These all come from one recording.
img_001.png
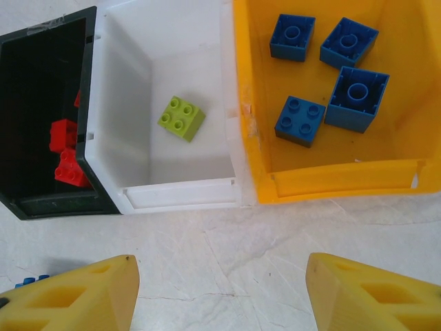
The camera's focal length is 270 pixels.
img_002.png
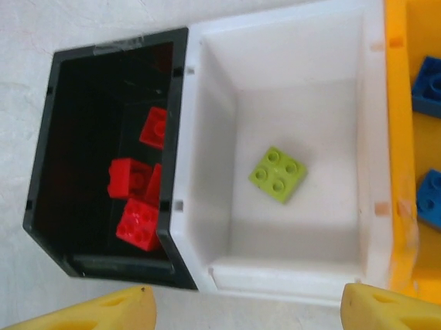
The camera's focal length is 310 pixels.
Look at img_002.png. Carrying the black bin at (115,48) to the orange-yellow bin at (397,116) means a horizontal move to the right in the frame.
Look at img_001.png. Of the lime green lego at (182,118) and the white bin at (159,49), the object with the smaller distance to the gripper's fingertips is the lime green lego.
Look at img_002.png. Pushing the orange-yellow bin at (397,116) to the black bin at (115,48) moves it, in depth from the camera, farther
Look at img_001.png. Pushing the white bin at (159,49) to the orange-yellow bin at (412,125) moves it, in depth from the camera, closer
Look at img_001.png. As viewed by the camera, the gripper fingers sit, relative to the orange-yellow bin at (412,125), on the left.
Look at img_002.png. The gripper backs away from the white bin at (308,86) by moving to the left.
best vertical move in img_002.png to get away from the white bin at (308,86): down
